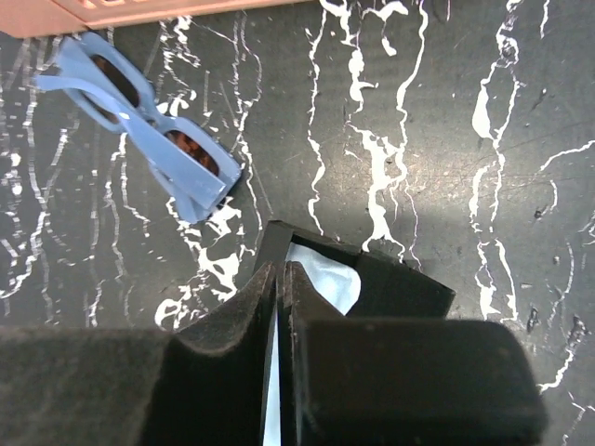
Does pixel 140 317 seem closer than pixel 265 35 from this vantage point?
No

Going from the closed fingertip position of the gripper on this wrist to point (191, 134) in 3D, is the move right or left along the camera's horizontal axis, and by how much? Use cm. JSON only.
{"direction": "left", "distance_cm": 6.0}

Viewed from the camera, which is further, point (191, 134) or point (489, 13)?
point (191, 134)

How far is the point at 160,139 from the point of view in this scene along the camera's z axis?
8.28 inches

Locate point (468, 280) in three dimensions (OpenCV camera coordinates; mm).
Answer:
(94, 30, 201)

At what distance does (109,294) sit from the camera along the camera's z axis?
25.4 cm

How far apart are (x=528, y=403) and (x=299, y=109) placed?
20.7 cm

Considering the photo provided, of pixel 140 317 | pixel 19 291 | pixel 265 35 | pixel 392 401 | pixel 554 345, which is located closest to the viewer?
pixel 392 401

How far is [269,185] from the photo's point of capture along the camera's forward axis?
0.224m

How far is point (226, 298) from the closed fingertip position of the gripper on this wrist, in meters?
0.097

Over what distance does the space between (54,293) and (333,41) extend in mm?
258

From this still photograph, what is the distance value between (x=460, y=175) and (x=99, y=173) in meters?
0.232

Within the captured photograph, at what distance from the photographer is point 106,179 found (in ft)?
0.821

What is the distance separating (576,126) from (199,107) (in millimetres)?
213

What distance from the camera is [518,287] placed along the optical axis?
19.6 cm

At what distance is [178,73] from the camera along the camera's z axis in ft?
0.770

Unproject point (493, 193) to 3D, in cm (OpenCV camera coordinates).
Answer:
(10.6, -1.8, 19.7)

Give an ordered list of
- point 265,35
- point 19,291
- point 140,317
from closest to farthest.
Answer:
point 265,35 → point 140,317 → point 19,291

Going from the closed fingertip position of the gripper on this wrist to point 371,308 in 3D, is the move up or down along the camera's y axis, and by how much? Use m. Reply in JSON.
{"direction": "down", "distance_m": 0.029}

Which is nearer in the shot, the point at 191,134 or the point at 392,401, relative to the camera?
the point at 392,401

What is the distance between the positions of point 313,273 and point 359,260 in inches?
1.06

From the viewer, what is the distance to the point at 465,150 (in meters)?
0.199

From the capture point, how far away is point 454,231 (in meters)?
0.202

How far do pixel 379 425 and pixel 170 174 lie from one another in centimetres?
20.6

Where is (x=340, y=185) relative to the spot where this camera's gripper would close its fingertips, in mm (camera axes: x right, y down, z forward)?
(33, -41, 65)

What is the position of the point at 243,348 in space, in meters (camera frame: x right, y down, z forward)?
(-0.011, 0.024, 0.071)

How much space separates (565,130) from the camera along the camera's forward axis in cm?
18.8
